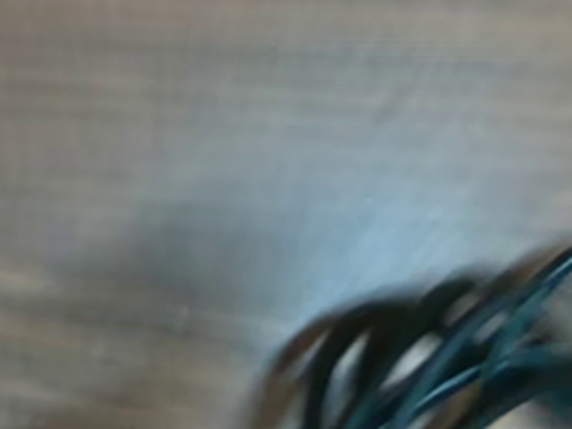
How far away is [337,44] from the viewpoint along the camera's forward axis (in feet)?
0.607

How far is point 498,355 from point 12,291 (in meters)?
0.113

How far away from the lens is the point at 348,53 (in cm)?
18.5

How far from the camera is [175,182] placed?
17.6 centimetres

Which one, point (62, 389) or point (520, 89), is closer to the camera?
point (62, 389)

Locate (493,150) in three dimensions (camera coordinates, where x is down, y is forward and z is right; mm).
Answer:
(-16, 183, 52)

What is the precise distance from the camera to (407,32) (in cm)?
18.7

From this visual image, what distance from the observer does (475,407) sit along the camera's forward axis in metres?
0.170

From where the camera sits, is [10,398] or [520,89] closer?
[10,398]

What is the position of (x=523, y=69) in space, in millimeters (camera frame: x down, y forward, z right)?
(-37, 188, 61)

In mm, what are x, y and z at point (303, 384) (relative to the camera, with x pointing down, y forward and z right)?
(39, 169, 4)

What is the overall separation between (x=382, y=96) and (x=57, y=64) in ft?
0.256

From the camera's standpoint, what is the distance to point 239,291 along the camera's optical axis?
0.172m

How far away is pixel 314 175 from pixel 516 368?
0.220ft

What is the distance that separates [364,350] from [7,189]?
0.090 meters

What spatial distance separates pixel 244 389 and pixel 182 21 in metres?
0.089

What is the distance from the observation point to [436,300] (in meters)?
0.174

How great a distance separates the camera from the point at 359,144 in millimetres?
180

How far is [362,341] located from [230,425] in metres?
0.036

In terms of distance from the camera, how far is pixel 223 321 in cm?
17.0
